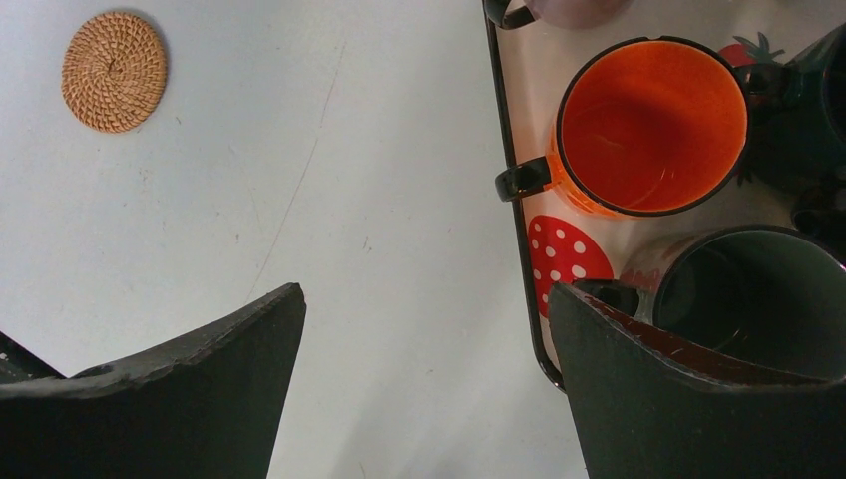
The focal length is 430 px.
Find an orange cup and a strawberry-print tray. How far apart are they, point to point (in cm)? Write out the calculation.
Orange cup: at (647, 142), depth ≈ 28.1 cm
Strawberry-print tray: at (577, 244), depth ≈ 29.3 cm
Difference in the image plane ≈ 8.0 cm
Depth difference = 29.3 - 28.1 = 1.2 cm
Total distance = √(difference in the image plane² + depth difference²) = √(8.0² + 1.2²) = 8.1 cm
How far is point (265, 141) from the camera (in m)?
0.34
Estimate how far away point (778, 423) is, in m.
0.05
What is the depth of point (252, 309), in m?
0.12
